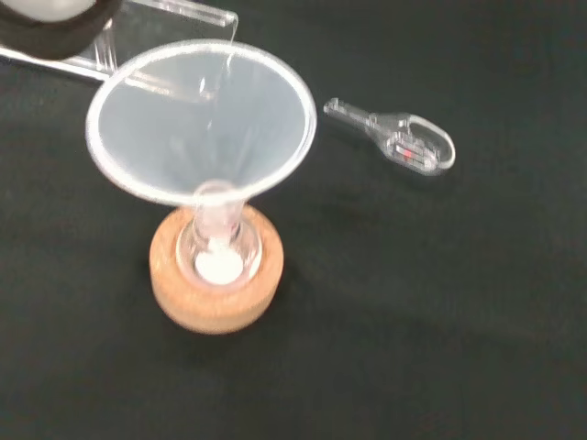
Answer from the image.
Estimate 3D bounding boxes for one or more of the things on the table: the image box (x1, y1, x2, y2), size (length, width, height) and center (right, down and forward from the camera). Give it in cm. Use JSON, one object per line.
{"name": "clear plastic scoop", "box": [324, 98, 455, 176], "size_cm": [10.6, 3.1, 2.5], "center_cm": [7.4, -6.7, 43.2]}

